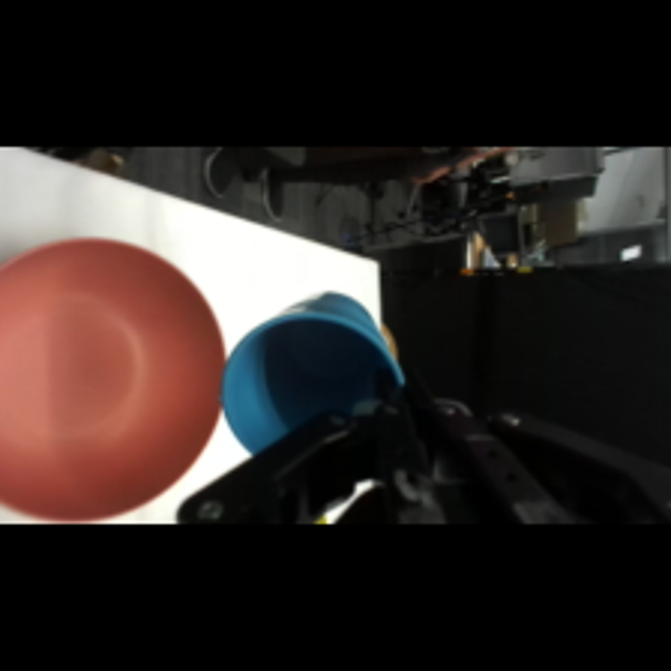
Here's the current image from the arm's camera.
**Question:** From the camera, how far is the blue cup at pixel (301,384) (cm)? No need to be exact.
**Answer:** 21 cm

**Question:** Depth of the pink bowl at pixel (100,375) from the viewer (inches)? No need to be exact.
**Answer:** 10 in

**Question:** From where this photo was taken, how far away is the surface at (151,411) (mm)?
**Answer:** 291 mm

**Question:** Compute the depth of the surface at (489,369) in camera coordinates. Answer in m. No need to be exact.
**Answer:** 0.84 m

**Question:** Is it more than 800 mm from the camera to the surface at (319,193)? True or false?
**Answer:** True

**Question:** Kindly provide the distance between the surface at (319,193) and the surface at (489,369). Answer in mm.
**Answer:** 1337 mm

